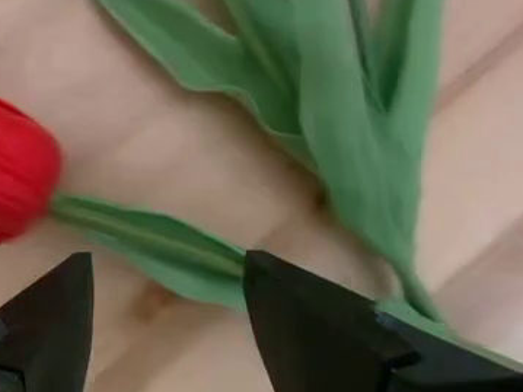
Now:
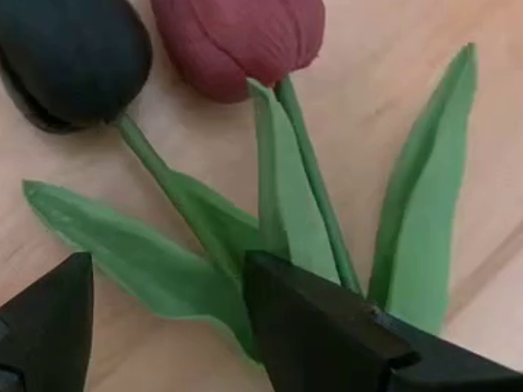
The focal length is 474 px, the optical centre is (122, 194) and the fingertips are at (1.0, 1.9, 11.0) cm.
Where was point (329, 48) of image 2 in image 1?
out of view
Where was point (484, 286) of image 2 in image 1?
[473, 84]
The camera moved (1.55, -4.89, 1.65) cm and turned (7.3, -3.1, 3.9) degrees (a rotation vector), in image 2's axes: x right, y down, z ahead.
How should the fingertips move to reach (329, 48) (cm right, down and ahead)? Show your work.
Same point in image 1: out of view, so can't triangulate
Estimated depth ≈ 13.5 cm
Right of the camera = (x - centre x) * depth / focal length = (329 - 122) * 13.5 / 474 = 5.9 cm
Down from the camera = (y - centre y) * depth / focal length = (48 - 194) * 13.5 / 474 = -4.2 cm
Offset = (right, down, depth) - fingertips = (5.9, -4.2, 13.5) - (1.0, 1.9, 11.0) = (4.9, -6.1, 2.5) cm
Between the fingers? no
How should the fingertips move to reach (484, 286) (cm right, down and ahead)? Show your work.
Same point in image 1: (473, 84)
Lens distortion: small
Without the rotation = (473, 84) rotated by (-7.3, 3.1, -3.9) degrees = (498, 118)
Parallax in y = 118 - 286 = -168 px
Pixels from centre = 118 - 194 = -76 px
Depth = (focal length * move down - pixels from centre * move ahead) / parallax = (474 * (-4.89) - (-76) * 1.65) / (-168) = (-2317.86 - (-125.4)) / (-168) = -2192.46 / (-168) = 13.1 cm
Right of the camera ≈ 10.2 cm
Down from the camera ≈ 2.6 cm
Offset = (right, down, depth) - fingertips = (10.2, 2.6, 13.1) - (1.0, 1.9, 11.0) = (9.2, 0.7, 2.1) cm
Between the fingers? no
